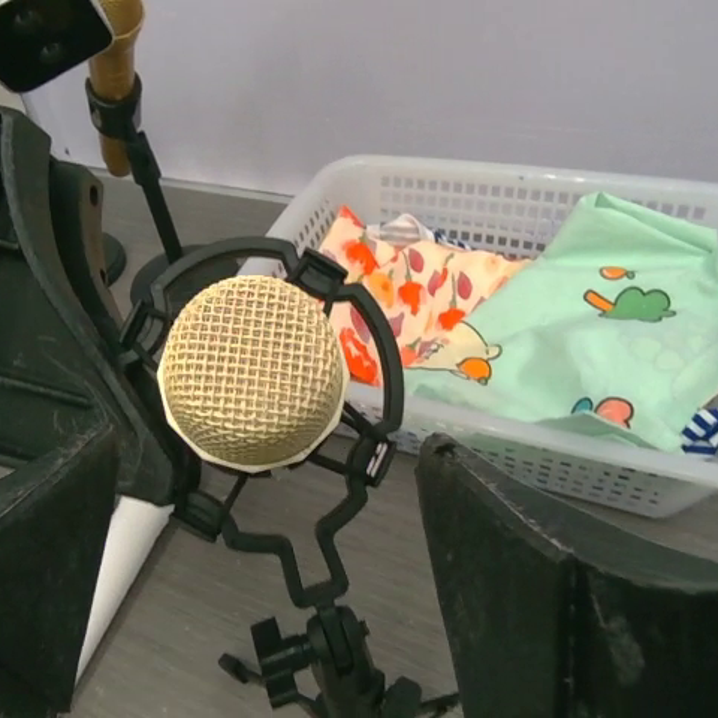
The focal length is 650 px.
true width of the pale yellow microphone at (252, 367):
4.4 cm.
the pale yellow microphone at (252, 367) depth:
15.3 cm.
